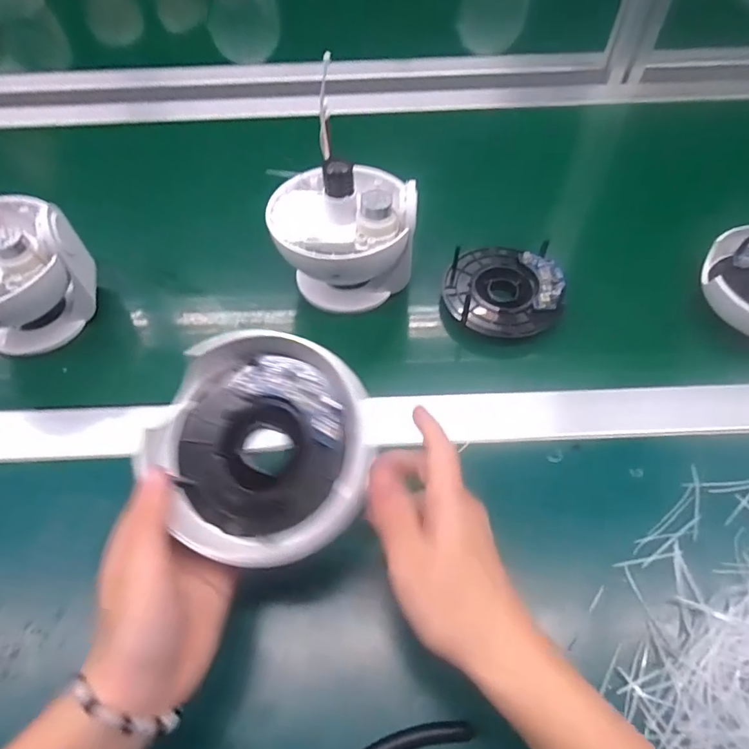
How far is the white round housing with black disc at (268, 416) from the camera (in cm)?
29.5
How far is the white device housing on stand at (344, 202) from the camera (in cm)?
43.7
